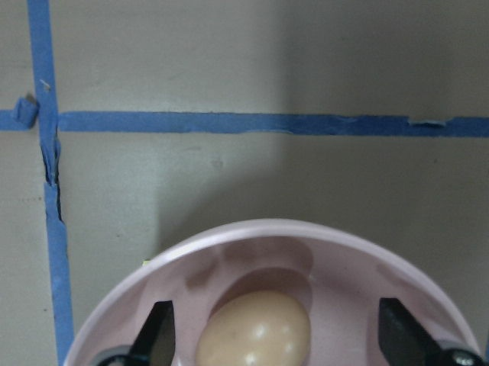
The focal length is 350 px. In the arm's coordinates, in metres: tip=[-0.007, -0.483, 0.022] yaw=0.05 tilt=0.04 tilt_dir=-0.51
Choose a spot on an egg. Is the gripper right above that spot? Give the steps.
Egg: at (256, 332)
Spot straight below the gripper: (274, 311)
Offset right in the picture ≈ -0.008 m
Offset up in the picture ≈ -0.003 m
Picture right, in the arm's axes = (cos(yaw), sin(yaw)) = (cos(0.05), sin(0.05)) = (0.999, 0.050)
Picture up, in the arm's axes = (-sin(yaw), cos(yaw)) = (-0.050, 0.999)
Move = offset right × picture right + offset up × picture up = -0.008 × (0.999, 0.050) + (-0.003) × (-0.050, 0.999) = (-0.008, -0.003) m
New position = tip + move = (-0.007, -0.483) + (-0.008, -0.003) = (-0.015, -0.486) m
Distance to move = √((-0.008)² + (-0.003)²) = 0.009 m
Lined up (within 0.02 m)? 0.009 < 0.02, so yes
